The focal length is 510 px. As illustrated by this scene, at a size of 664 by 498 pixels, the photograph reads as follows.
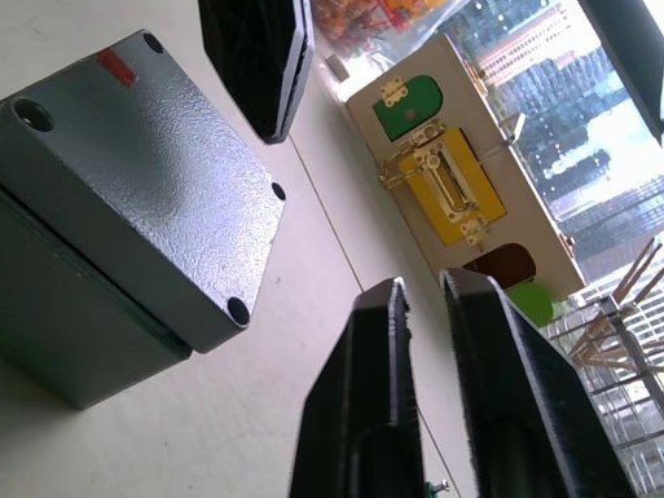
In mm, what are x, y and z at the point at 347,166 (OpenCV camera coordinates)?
(13, -69, 427)

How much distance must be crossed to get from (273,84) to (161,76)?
0.107ft

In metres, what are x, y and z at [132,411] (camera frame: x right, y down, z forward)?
(-0.056, 0.046, 0.144)

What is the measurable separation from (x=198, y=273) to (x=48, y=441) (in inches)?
2.19

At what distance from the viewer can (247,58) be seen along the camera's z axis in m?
0.14

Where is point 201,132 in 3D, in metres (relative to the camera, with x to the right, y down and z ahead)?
(-0.037, -0.033, 0.147)

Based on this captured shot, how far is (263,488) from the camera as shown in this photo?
0.18 m

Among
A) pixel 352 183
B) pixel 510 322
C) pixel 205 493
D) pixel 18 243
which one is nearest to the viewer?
pixel 510 322

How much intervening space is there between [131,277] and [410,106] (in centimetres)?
40.9

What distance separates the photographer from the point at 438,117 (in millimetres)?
470

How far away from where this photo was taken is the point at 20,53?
6.71 inches

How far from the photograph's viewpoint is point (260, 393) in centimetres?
20.1

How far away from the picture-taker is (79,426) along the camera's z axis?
0.426 feet

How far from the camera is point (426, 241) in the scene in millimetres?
490

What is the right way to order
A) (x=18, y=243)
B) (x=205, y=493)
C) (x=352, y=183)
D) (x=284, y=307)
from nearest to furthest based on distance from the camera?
(x=18, y=243), (x=205, y=493), (x=284, y=307), (x=352, y=183)

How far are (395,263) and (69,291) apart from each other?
0.33m

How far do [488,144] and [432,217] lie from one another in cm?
8.3

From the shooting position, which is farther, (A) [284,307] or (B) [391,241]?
(B) [391,241]

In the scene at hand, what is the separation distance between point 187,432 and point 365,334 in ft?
0.34

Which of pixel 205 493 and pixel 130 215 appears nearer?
pixel 130 215

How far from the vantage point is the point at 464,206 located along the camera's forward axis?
0.47m

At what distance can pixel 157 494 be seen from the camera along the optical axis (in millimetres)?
141

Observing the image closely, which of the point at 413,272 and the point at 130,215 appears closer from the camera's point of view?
the point at 130,215
